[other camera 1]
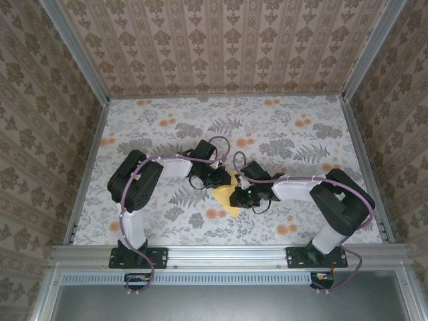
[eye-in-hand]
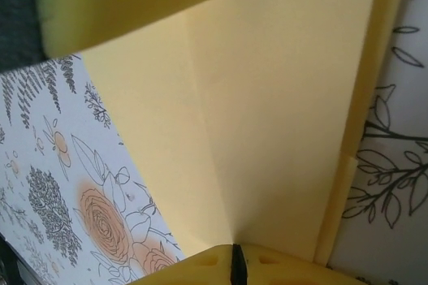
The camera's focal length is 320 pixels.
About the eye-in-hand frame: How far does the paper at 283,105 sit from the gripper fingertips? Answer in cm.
~5.0 centimeters
